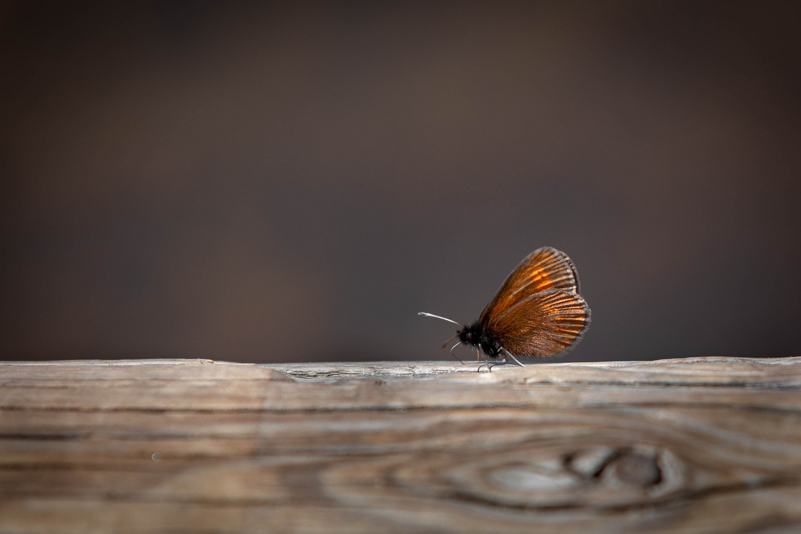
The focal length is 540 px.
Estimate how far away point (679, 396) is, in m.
0.046
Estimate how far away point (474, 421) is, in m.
0.046
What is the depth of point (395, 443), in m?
0.044
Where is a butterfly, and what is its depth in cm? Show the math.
Location: (529, 311)
Opposite edges: (457, 359), (577, 280)
Size in pixels = sqrt((577 - 457)**2 + (359 - 280)**2) = 144 px
Real size ~ 2.3 cm
Depth = focal length * real size / size in pixels = 540 * 2.3 / 144 = 8.6 cm
